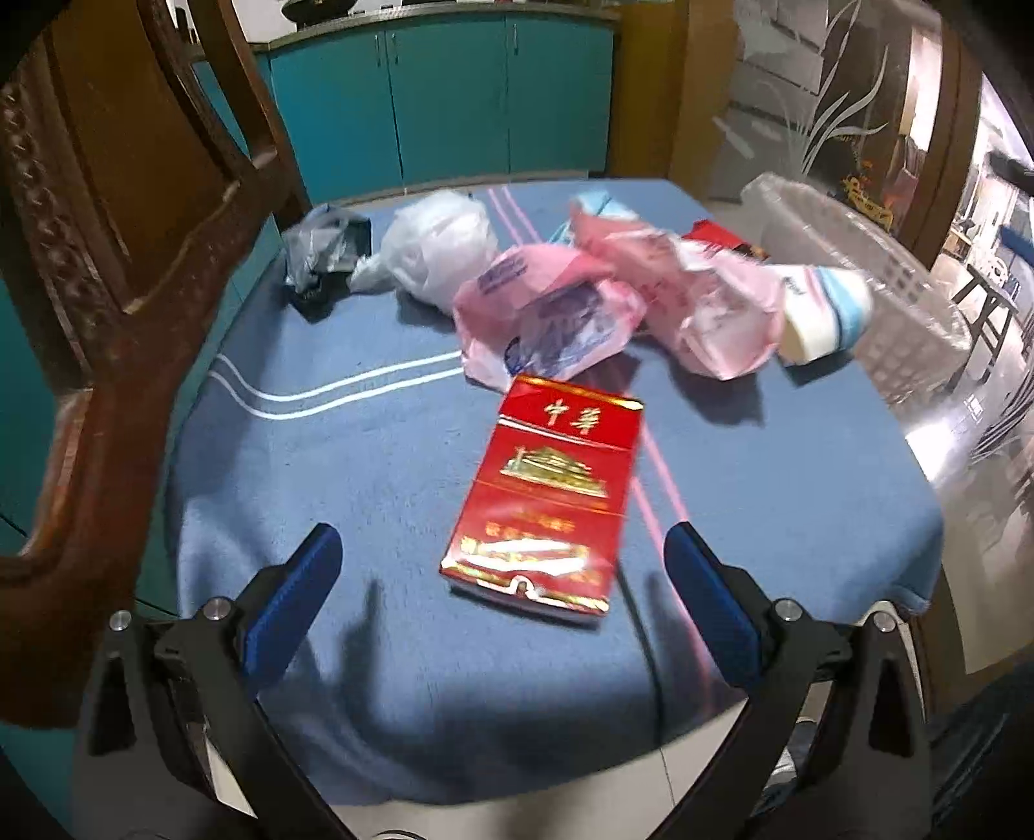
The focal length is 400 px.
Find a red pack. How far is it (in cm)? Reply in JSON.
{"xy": [536, 537], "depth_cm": 12.5}
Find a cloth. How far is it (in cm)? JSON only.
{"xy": [421, 693], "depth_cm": 11.1}
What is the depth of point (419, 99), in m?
1.058
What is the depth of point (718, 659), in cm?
6.8
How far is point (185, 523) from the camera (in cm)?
10.8
